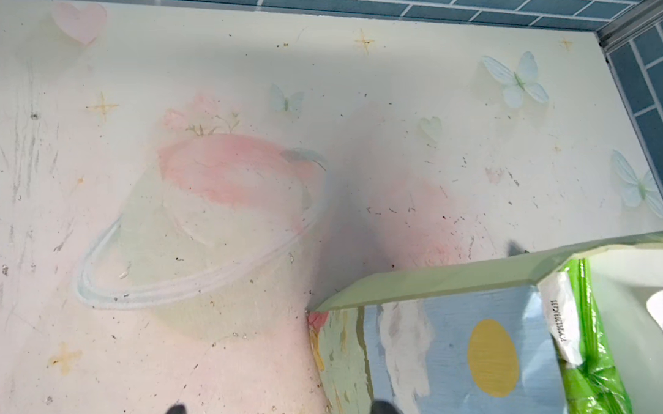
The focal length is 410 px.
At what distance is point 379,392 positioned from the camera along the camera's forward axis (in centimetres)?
28.3

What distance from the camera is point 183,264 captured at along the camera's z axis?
0.37 metres

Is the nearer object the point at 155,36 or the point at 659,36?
the point at 155,36

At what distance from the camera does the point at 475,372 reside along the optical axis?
20.4 cm

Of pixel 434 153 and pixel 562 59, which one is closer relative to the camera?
pixel 434 153

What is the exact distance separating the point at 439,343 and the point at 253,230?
234 millimetres

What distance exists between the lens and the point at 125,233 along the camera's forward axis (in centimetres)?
35.8

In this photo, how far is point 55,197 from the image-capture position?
1.115 feet

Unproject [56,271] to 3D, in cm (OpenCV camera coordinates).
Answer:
(-23.6, 5.1, 32.8)

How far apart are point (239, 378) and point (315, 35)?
0.37m

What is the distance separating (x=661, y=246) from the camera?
22.9cm

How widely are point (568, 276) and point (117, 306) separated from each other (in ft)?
1.11

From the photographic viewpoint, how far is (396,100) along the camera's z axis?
20.76 inches

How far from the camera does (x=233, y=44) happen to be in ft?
1.48

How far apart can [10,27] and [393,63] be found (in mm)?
434

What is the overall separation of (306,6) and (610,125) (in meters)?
0.51

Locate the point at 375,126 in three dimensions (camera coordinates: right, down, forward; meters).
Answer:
(0.049, -0.091, 0.504)

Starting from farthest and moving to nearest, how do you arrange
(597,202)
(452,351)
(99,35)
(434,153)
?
1. (597,202)
2. (434,153)
3. (99,35)
4. (452,351)

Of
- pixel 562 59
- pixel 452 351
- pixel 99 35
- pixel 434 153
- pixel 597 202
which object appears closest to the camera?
pixel 452 351

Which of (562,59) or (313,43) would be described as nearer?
(313,43)

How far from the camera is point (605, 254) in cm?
25.9

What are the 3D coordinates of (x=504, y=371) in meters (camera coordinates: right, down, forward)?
(0.071, 0.064, 0.191)

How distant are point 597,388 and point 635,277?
71 millimetres
